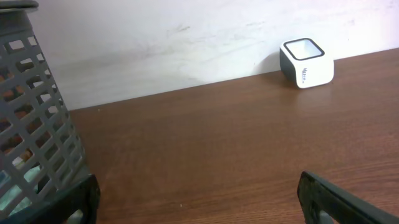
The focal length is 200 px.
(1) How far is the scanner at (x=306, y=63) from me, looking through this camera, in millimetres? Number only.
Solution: 466
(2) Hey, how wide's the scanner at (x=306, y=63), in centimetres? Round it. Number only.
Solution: 13
